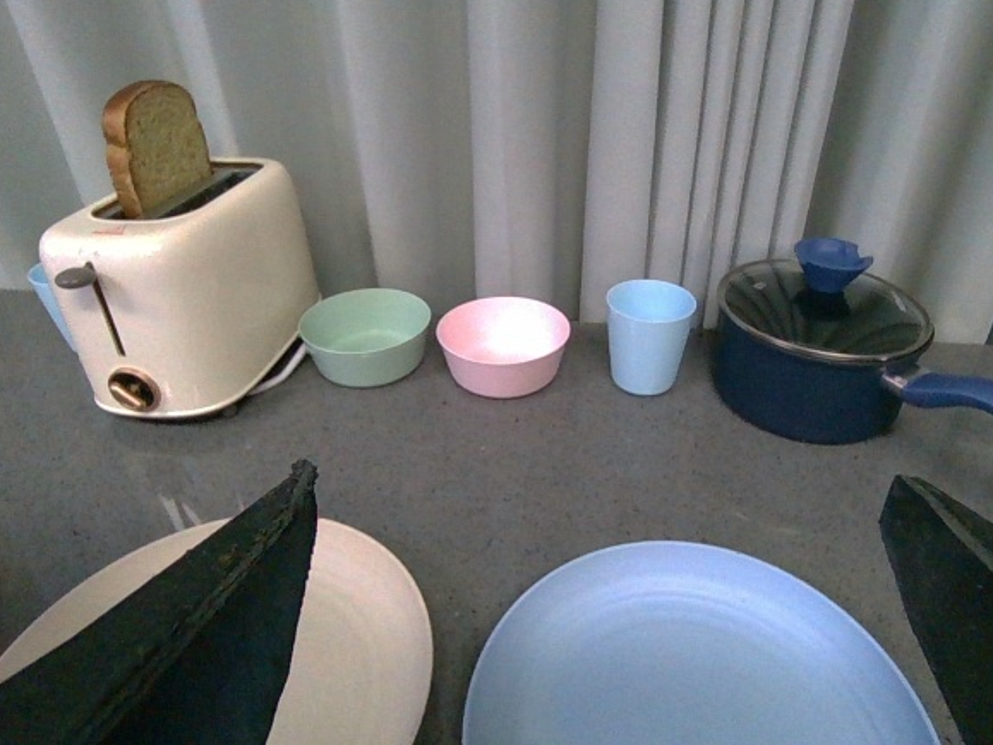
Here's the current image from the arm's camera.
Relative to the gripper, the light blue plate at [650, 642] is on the right.
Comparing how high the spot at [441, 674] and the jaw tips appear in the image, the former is lower.
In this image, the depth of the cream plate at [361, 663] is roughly 36.8 cm.
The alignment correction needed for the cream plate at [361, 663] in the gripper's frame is 10.5 cm left and 26.6 cm down.
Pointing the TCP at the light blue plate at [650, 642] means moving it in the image down.
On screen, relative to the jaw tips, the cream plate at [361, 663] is lower.
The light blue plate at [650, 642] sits 38.4 cm from the camera.
